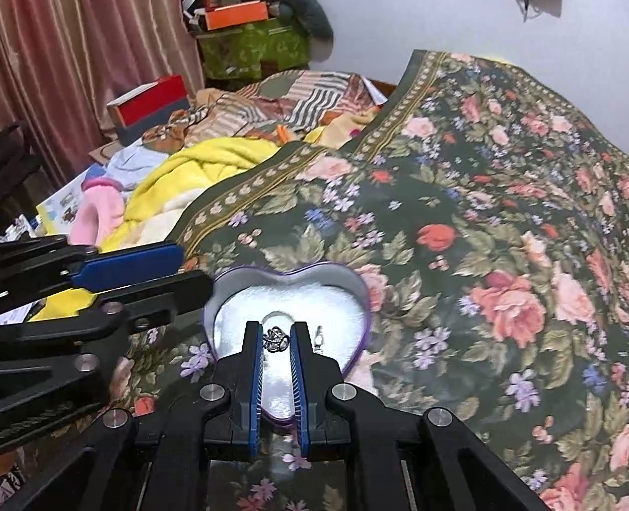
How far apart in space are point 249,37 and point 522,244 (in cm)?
140.9

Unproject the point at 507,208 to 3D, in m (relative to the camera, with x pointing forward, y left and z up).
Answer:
(0.264, -0.193, 0.045)

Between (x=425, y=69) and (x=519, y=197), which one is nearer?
(x=519, y=197)

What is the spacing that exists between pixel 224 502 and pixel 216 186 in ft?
0.912

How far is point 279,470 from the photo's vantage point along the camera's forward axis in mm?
143

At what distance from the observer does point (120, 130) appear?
0.882 m

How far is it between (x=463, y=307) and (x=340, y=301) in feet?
0.272

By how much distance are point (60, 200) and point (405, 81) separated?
2.916 ft

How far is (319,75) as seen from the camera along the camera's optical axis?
92.3 cm

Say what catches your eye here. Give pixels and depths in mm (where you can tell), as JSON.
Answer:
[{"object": "floral bedspread", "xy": [506, 224], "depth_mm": 232}, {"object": "silver ring", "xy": [277, 339]}, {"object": "heart-shaped tin", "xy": [354, 293], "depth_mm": 183}]

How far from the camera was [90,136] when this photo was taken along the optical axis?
117.5 centimetres

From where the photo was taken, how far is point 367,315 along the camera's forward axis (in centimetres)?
17.3

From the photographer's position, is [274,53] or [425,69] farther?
[274,53]

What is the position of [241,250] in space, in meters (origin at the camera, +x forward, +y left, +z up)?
(0.237, 0.056, 0.004)

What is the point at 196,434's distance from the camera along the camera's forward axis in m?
0.059

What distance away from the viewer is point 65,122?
103.8 cm

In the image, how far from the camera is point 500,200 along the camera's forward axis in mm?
289

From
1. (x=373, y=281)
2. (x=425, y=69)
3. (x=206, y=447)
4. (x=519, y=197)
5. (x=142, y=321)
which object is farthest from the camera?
(x=425, y=69)
